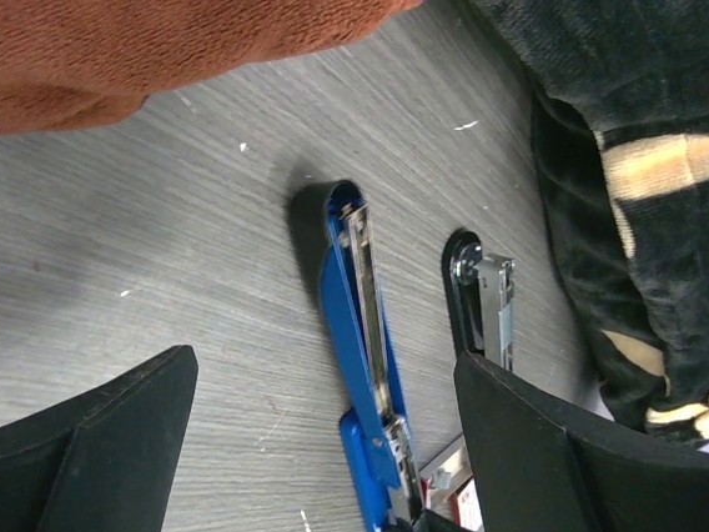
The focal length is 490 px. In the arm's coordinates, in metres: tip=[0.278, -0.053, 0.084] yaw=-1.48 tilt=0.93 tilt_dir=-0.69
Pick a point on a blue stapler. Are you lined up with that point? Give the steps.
Blue stapler: at (328, 221)
Going straight down, the gripper lands at: (202, 306)
Gap right in the image ~ 0.048 m
Gap up in the image ~ 0.034 m
Image right, in the arm's axes = (cos(yaw), sin(yaw)) = (cos(-1.48), sin(-1.48)) = (0.091, -0.996)
Image up, in the arm's axes = (-sin(yaw), cos(yaw)) = (0.996, 0.091)
Move = gap right * image right + gap up * image up = 0.048 * (0.091, -0.996) + 0.034 * (0.996, 0.091) = (0.038, -0.045) m
New position = tip + move = (0.278, -0.053) + (0.038, -0.045) = (0.316, -0.098) m
Length of the move = sqrt(0.038**2 + (-0.045)**2) = 0.059 m
Lined up (within 0.02 m)? 0.059 >= 0.02, so no
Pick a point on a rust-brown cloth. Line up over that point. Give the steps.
Rust-brown cloth: at (21, 65)
Going straight down, the gripper lands at: (202, 306)
Gap right in the image ~ -0.066 m
Gap up in the image ~ 0.076 m
Image right, in the arm's axes = (cos(yaw), sin(yaw)) = (cos(-1.48), sin(-1.48)) = (0.091, -0.996)
Image up, in the arm's axes = (-sin(yaw), cos(yaw)) = (0.996, 0.091)
Move = gap right * image right + gap up * image up = -0.066 * (0.091, -0.996) + 0.076 * (0.996, 0.091) = (0.070, 0.073) m
New position = tip + move = (0.278, -0.053) + (0.070, 0.073) = (0.348, 0.020) m
Length of the move = sqrt(0.070**2 + 0.073**2) = 0.101 m
Lined up before moving (within 0.02 m)? 0.101 >= 0.02, so no
